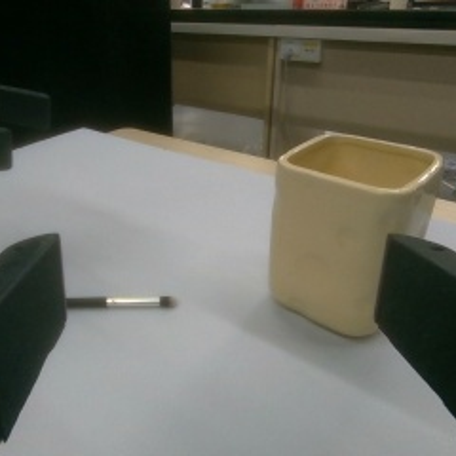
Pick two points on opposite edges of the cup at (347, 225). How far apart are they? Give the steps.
Actual size ≈ 13.3 cm
Opposite edges: (327, 328), (365, 139)
Size in the image = sqrt((365 - 327)^2 + (328 - 139)^2) = 193 px
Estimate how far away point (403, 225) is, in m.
0.23
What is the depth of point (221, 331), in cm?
28.9
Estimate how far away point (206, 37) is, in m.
1.77
